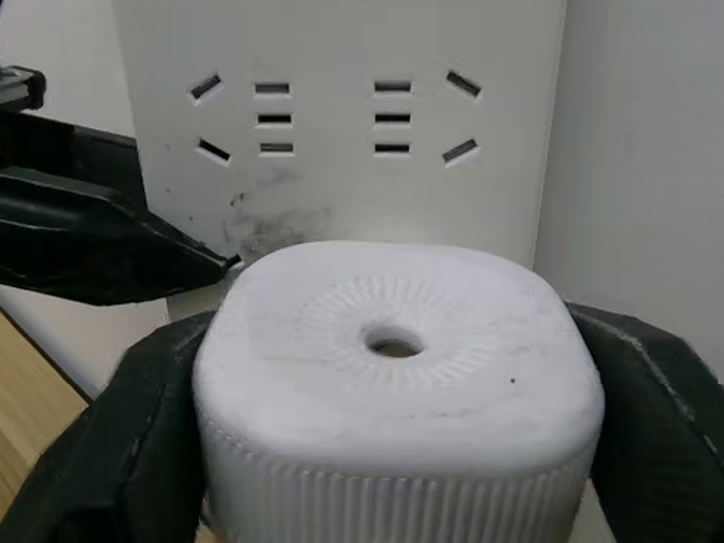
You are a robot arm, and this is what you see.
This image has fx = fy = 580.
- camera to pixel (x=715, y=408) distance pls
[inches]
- Pixel (x=715, y=408) lies at roughly 2.6 inches from the camera.
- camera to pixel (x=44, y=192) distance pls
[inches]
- Pixel (x=44, y=192) lies at roughly 4.5 inches from the camera.
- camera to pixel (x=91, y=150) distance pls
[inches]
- Pixel (x=91, y=150) lies at roughly 6.2 inches from the camera.
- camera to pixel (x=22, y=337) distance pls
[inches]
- Pixel (x=22, y=337) lies at roughly 17.2 inches from the camera.
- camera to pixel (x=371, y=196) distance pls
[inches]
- Pixel (x=371, y=196) lies at roughly 4.5 inches from the camera.
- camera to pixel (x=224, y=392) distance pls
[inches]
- Pixel (x=224, y=392) lies at roughly 2.8 inches from the camera.
